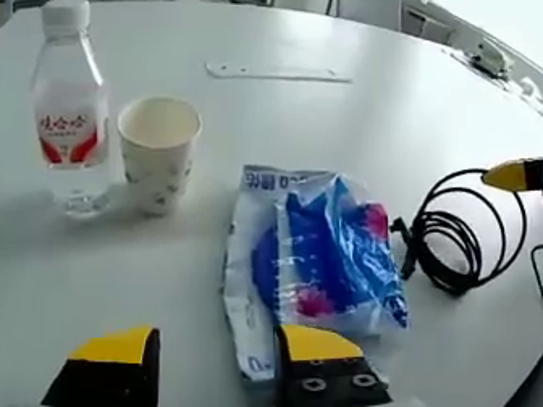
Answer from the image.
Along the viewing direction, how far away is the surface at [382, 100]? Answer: Roughly 604mm
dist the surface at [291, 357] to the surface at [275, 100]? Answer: Roughly 441mm
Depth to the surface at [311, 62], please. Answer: Roughly 667mm
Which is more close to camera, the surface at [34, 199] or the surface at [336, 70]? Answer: The surface at [34, 199]
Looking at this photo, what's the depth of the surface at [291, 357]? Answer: Roughly 97mm
